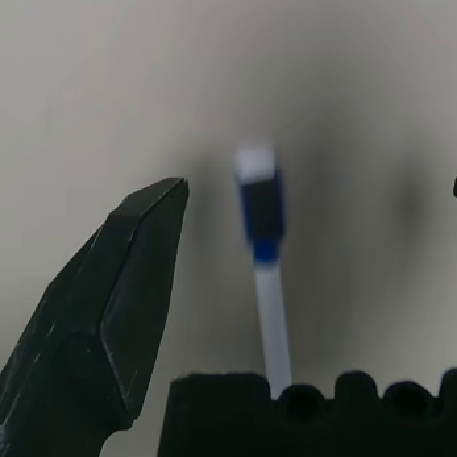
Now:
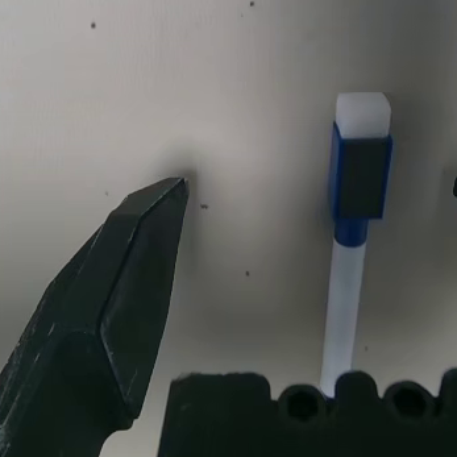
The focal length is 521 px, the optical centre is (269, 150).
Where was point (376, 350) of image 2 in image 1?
[305, 355]
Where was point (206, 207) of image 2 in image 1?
hidden
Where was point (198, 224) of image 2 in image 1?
hidden
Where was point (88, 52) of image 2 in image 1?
[44, 133]
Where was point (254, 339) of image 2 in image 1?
[202, 361]
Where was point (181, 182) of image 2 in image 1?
on the gripper
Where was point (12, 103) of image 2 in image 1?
out of view
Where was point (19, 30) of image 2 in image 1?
out of view
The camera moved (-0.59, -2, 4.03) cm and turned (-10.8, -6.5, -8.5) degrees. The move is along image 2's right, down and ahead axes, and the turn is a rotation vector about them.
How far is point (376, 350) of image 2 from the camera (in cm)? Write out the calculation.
In image 1: (305, 355)
Lens distortion: small
With the camera's turn undone = (305, 355) rotated by (10.8, 6.5, 8.5) degrees = (339, 257)
Parallax in y = 257 − 350 = -93 px
Pixels from centre = 257 − 150 = 107 px
Depth = (focal length × move down − pixels from centre × move ahead) / parallax = (521 × (-2) − 107 × 4.03) / (-93) = (-1042 − 431.21) / (-93) = -1473.21 / (-93) = 15.8 cm
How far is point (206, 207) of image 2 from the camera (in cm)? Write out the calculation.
In image 1: hidden, so can't triangulate
Depth ≈ 12.8 cm
